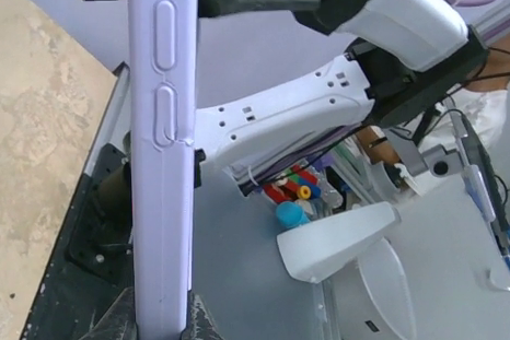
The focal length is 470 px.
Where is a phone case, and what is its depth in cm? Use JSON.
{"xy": [163, 14], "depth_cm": 8.6}
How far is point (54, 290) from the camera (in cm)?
46.6
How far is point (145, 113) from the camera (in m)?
0.09
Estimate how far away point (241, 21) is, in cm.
70.2
